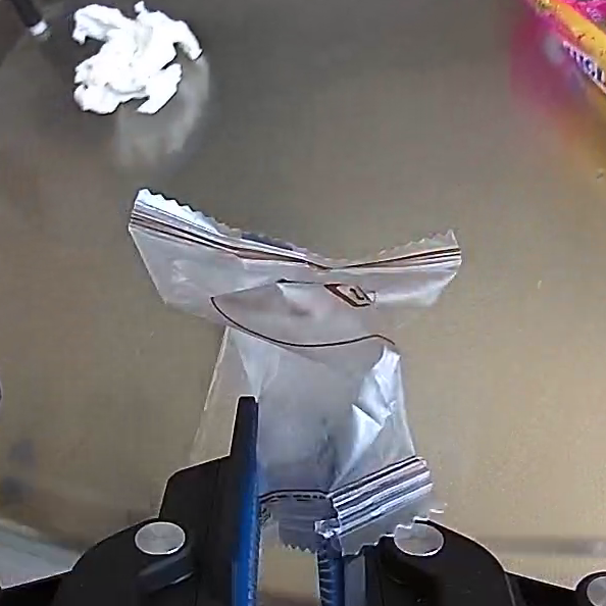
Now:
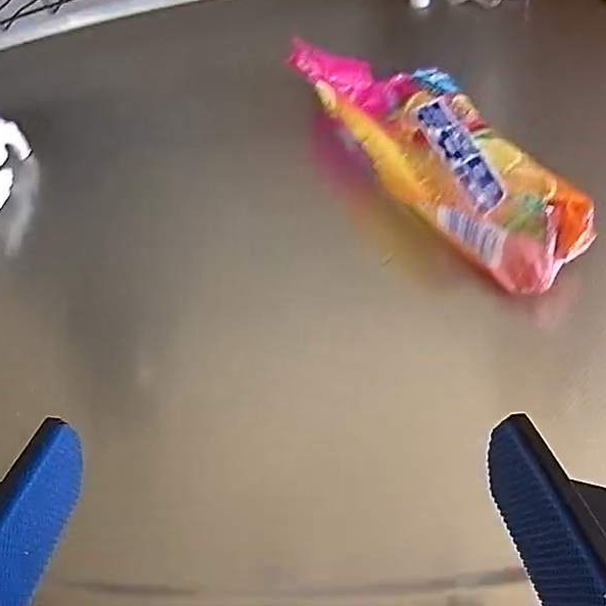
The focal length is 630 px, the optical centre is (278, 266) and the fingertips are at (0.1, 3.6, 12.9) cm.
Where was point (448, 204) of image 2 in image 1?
out of view
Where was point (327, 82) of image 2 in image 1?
out of view
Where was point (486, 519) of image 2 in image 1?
out of view
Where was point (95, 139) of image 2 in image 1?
[273, 48]
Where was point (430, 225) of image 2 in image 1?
out of view
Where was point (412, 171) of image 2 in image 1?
out of view
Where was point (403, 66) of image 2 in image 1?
out of view
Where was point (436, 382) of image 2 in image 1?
out of view
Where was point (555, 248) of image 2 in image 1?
out of view
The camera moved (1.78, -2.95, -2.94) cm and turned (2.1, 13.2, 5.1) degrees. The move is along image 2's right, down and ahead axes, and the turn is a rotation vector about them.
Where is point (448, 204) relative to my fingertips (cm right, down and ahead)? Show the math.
Match in image 1: out of view, so can't triangulate
Depth ≈ 23.0 cm
Right of the camera ≈ 6.4 cm
Down from the camera ≈ -2.3 cm
From the fingertips = (right, down, depth) - fingertips = (6.4, -2.3, 23.0) - (0.1, 3.6, 12.9) = (6.3, -5.9, 10.1) cm
If I closed now, would that point be between the fingertips? no
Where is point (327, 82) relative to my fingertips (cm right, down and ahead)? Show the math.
Match in image 1: out of view, so can't triangulate
Depth ≈ 27.1 cm
Right of the camera ≈ 2.2 cm
Down from the camera ≈ -8.2 cm
From the fingertips = (right, down, depth) - fingertips = (2.2, -8.2, 27.1) - (0.1, 3.6, 12.9) = (2.1, -11.8, 14.2) cm
If I closed now, would that point be between the fingertips? no
